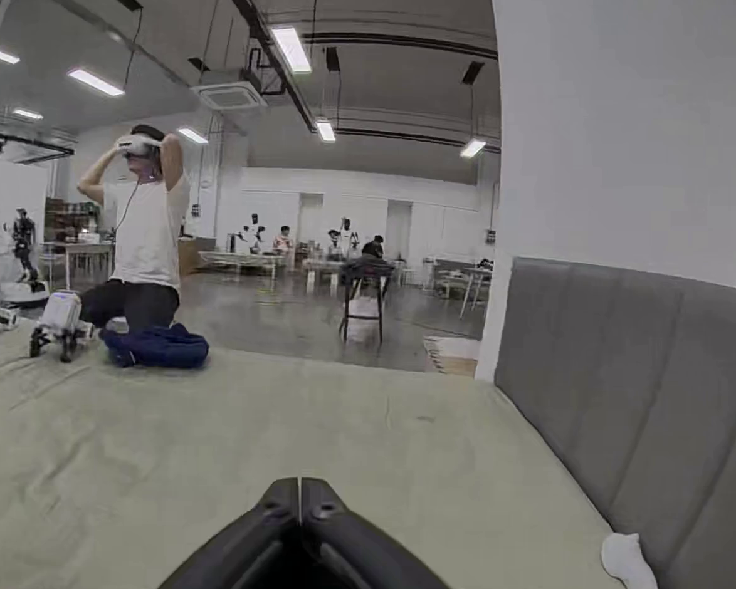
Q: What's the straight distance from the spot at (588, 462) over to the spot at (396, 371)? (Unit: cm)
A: About 62.3 cm.
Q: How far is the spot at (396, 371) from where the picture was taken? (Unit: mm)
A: About 1052 mm.
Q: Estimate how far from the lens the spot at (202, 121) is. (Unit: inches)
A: About 340.9 in.
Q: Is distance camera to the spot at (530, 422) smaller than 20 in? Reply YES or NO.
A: NO.
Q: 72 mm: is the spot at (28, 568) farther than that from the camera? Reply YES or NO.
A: YES.
